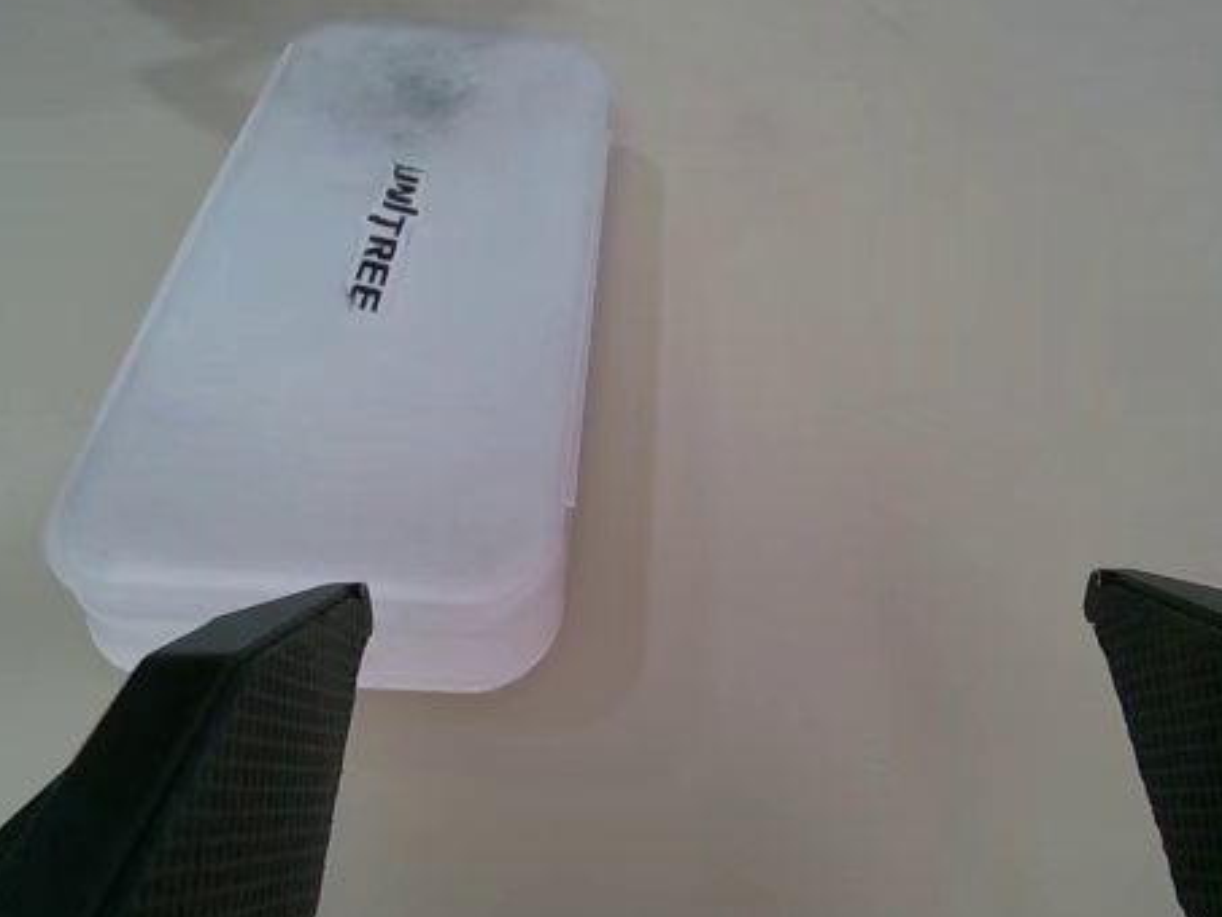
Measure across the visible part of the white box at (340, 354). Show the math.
True size ~ 7.5 cm
Edges: (138, 336), (584, 377)
Apparent size = sqrt((584 - 138)**2 + (377 - 336)**2) = 448 px
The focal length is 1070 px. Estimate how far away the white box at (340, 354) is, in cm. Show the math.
Depth = focal length * true size / apparent size = 1070 * 7.5 / 448 = 17.9 cm
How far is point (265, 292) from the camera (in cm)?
18.5
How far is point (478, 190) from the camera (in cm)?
20.8
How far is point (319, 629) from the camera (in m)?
0.09
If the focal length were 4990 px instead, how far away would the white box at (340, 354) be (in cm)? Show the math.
Depth = focal length * true size / apparent size = 4990 * 7.5 / 448 = 83.5 cm
